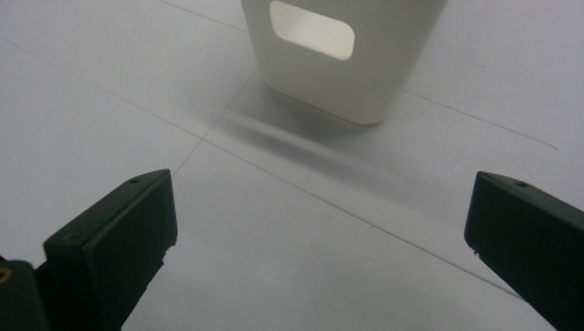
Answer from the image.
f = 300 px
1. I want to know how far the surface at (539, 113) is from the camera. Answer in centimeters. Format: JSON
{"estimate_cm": 18.7}
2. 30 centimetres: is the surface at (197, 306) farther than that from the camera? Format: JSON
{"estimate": false}
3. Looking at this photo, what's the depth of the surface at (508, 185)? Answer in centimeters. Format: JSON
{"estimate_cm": 8.0}
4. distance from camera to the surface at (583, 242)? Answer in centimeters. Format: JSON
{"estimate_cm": 6.2}
